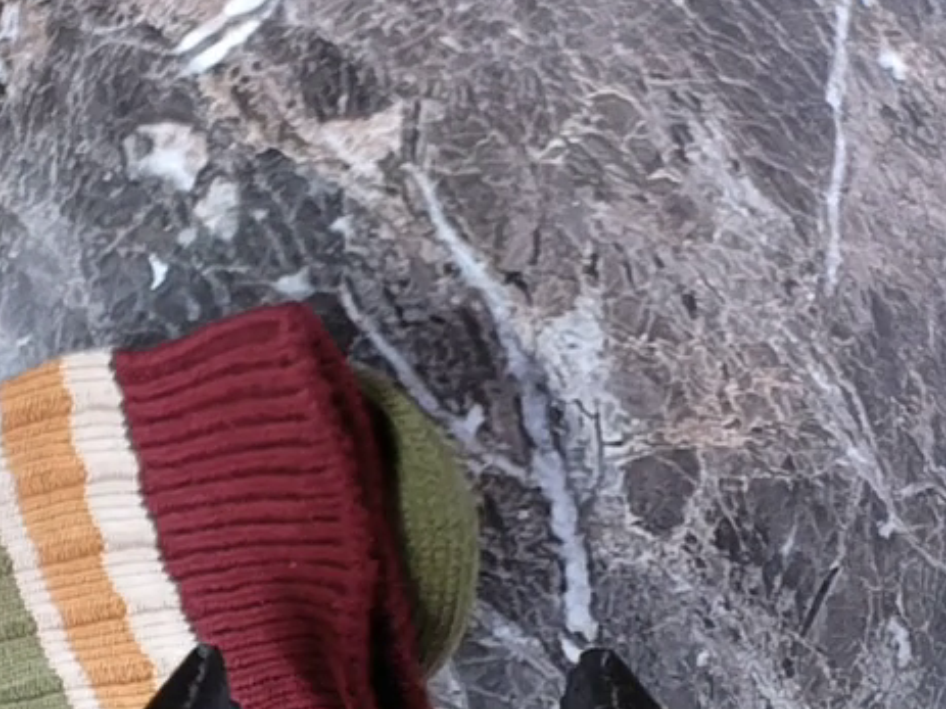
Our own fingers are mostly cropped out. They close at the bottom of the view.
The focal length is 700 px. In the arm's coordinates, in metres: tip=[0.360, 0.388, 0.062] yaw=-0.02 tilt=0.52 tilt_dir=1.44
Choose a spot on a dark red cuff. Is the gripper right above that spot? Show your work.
Dark red cuff: at (258, 538)
Going straight down, the gripper lands at: (394, 660)
Error right in the picture: about -0.019 m
Error up in the picture: about 0.016 m
Picture right, in the arm's axes = (cos(yaw), sin(yaw)) = (cos(-0.02), sin(-0.02)) = (1.000, -0.020)
Picture up, in the arm's axes = (-sin(yaw), cos(yaw)) = (0.020, 1.000)
Move = error right * picture right + error up * picture up = -0.019 * (1.000, -0.020) + 0.016 * (0.020, 1.000) = (-0.019, 0.016) m
Goal = tip + move = (0.360, 0.388) + (-0.019, 0.016) = (0.341, 0.404) m
Distance to move = sqrt((-0.019)^2 + 0.016^2) = 0.025 m
Lined up (within 0.02 m)? 0.025 >= 0.02, so no
